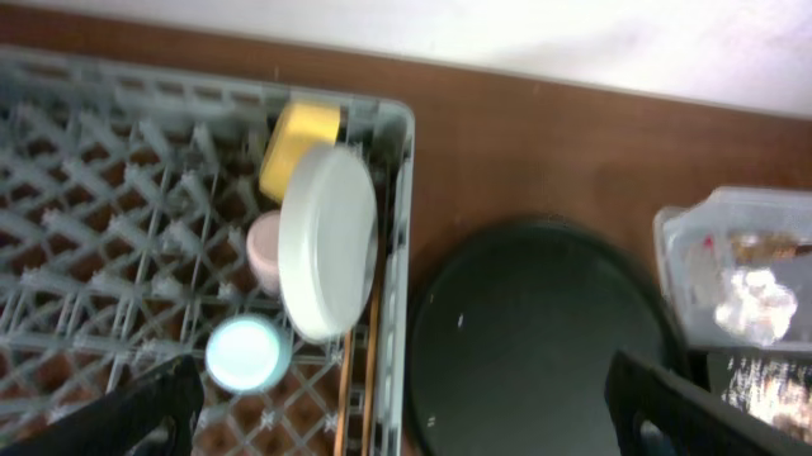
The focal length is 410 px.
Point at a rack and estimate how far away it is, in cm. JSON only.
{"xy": [76, 166], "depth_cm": 39.5}
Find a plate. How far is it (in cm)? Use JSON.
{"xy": [327, 241], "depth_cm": 33.1}
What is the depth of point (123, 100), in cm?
45.3
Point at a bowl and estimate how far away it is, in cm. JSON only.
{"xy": [301, 137], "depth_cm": 38.9}
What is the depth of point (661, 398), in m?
0.076
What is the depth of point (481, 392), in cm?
46.4
